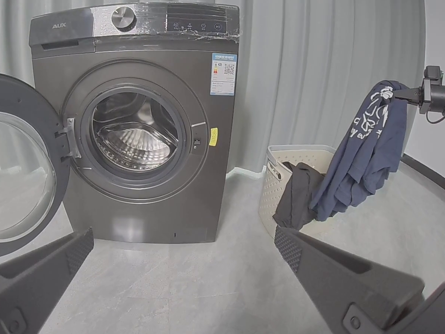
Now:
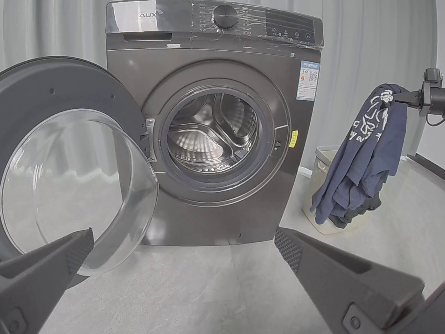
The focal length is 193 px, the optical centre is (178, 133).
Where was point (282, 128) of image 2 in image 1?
[200, 125]
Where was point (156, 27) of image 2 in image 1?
[65, 36]
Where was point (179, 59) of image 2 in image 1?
[87, 63]
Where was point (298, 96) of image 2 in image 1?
[213, 92]
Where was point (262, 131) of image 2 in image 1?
[178, 129]
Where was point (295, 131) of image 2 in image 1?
[214, 129]
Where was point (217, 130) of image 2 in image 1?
[160, 129]
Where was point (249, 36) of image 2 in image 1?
[148, 33]
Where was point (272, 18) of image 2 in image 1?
[175, 12]
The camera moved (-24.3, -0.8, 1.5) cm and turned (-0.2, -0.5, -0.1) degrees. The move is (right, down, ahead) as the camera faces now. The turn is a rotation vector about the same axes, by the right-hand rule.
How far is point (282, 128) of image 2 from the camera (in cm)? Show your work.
Match in image 1: (200, 125)
Lens distortion: too large to triangulate
Depth ≈ 53.0 cm
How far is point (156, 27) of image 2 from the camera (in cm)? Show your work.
Match in image 1: (65, 36)
Lens distortion: too large to triangulate
Depth ≈ 42.4 cm
